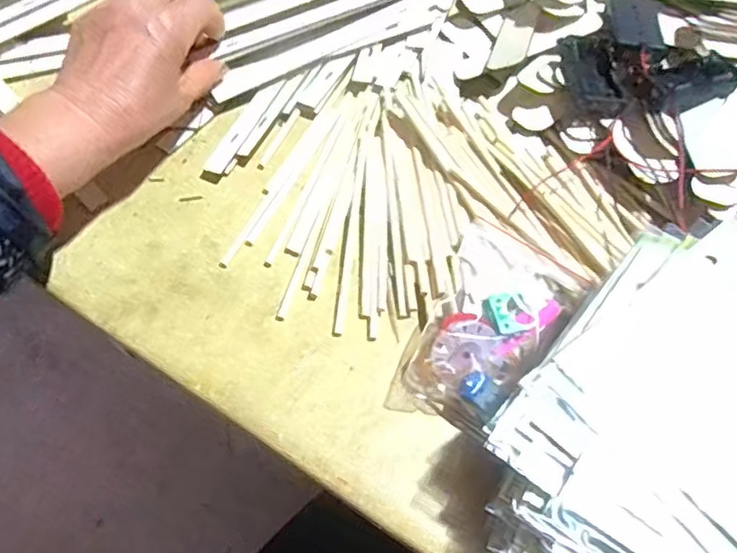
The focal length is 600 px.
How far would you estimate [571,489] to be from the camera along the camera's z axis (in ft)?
0.82

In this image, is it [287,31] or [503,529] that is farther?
[287,31]

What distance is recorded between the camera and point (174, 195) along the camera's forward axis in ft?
1.33

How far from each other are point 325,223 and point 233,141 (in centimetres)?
9.7

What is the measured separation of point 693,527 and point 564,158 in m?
0.24

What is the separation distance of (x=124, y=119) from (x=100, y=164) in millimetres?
30

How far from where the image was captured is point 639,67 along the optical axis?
1.299 ft

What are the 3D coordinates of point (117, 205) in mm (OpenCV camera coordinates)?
(-171, -48, 399)

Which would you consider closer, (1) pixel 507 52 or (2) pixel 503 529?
(2) pixel 503 529

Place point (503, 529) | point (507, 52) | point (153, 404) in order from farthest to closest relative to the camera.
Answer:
point (153, 404), point (507, 52), point (503, 529)

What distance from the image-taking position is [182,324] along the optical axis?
356 millimetres

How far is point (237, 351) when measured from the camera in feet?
1.15

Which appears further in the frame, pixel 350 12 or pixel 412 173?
pixel 350 12

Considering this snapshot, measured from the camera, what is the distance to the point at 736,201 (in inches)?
14.01

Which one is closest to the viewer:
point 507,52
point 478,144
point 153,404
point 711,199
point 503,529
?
point 503,529

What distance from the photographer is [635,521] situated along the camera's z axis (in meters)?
0.24

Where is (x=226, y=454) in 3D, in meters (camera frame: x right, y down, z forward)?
(-0.240, 0.301, 0.999)

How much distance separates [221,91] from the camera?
43.4 cm

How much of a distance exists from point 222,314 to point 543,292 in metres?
0.19

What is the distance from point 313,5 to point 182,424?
31.61 inches

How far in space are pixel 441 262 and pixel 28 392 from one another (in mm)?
1002

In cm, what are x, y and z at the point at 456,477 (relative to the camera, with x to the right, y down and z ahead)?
(4.6, 10.6, 31.8)

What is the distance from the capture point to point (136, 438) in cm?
104.4
